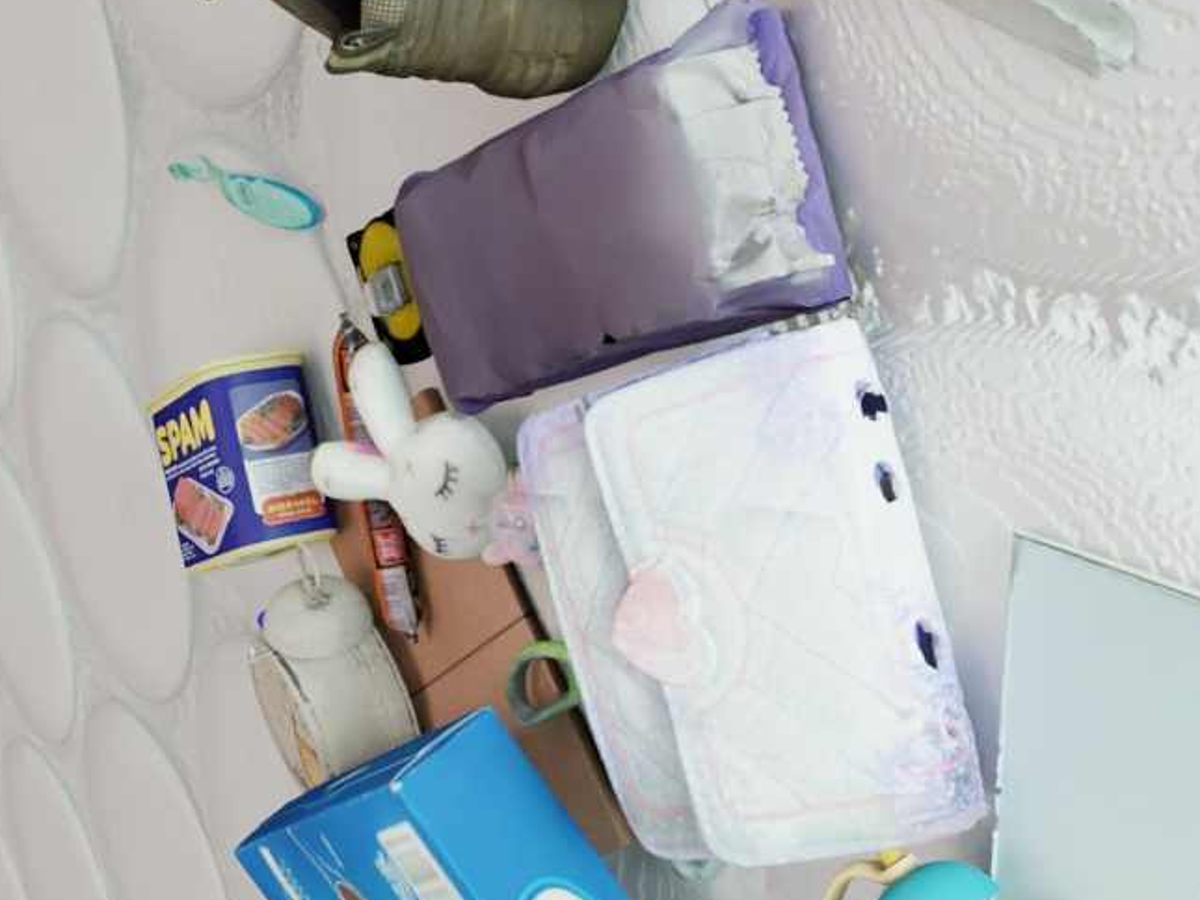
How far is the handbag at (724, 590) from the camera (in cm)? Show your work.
Edges: (682, 360), (811, 862)
True size ≈ 16.4 cm
Apparent size = √((811 − 682)² + (862 − 360)²) = 518 px
Focal length ≈ 1710 px
Depth = focal length × true size ÷ apparent size = 1710 × 16.4 ÷ 518 = 54.1 cm
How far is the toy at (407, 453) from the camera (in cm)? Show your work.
Edges: (317, 447), (522, 559)
True size ≈ 9.5 cm
Apparent size = √((522 − 317)² + (559 − 447)²) = 234 px
Depth = focal length × true size ÷ apparent size = 1710 × 9.5 ÷ 234 = 69.4 cm
